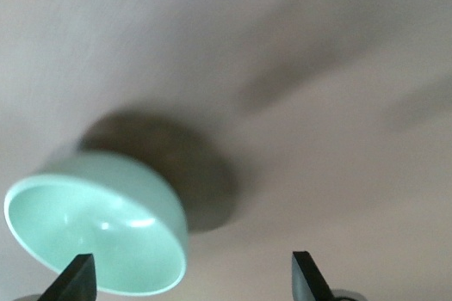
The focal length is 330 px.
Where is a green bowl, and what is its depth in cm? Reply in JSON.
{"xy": [101, 203], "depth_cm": 28.3}
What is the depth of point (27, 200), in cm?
24.6
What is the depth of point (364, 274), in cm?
29.1
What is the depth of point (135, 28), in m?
0.189
